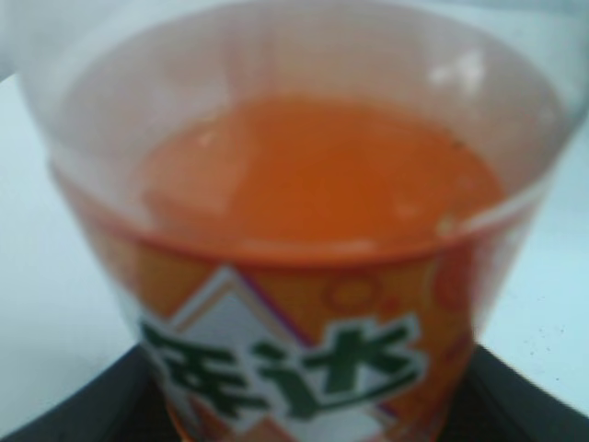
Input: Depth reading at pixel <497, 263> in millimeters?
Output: 254mm
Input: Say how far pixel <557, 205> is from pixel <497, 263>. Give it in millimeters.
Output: 69mm
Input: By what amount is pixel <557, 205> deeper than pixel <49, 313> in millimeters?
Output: 60mm
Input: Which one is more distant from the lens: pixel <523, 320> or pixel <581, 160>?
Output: pixel <581, 160>
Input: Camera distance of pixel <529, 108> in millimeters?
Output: 359mm
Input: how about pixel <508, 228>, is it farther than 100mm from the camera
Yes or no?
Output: yes
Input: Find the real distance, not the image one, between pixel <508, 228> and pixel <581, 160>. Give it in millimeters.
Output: 99mm
